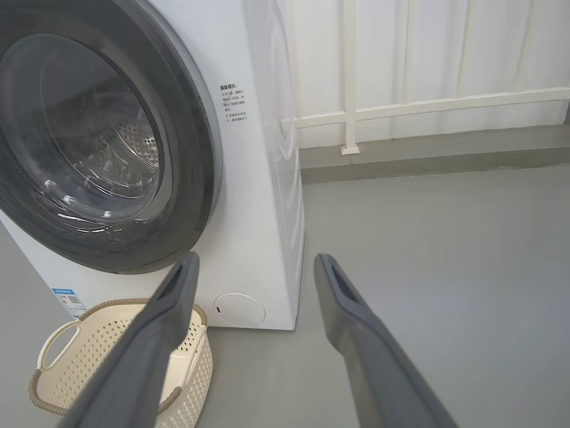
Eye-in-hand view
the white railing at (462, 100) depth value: 1.096 m
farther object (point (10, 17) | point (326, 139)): Point (326, 139)
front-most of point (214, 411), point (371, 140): Point (214, 411)
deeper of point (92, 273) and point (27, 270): Point (27, 270)
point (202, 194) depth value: 0.391 m
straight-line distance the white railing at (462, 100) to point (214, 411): 1.204 m
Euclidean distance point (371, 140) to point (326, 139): 0.180 m
